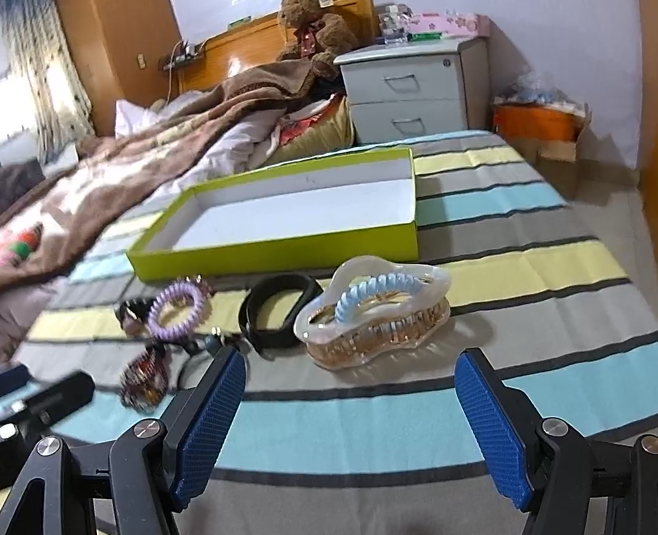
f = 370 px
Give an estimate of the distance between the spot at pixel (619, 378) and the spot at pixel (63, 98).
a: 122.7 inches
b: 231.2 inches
a

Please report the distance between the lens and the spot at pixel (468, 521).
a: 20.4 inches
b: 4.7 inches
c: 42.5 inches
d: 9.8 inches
b

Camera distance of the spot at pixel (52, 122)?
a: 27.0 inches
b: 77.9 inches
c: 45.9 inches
b

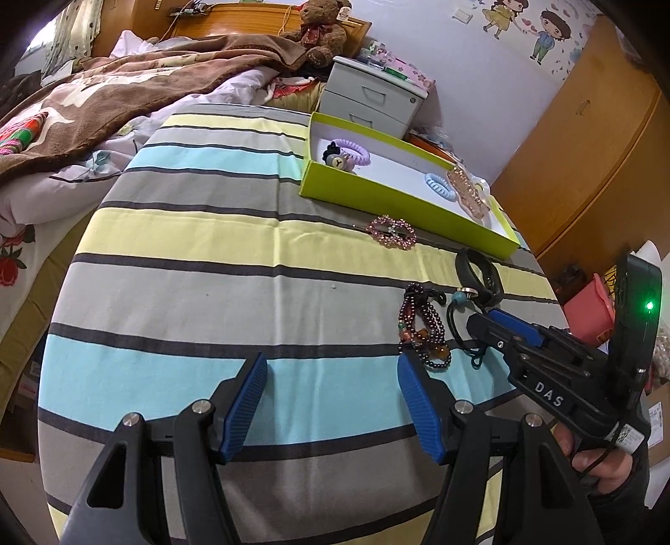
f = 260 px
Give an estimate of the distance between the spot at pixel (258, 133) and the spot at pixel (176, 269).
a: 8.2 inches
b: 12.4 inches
a

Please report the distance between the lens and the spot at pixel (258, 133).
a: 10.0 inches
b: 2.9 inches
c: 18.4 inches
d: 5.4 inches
a

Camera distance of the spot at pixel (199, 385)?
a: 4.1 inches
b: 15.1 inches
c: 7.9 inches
a

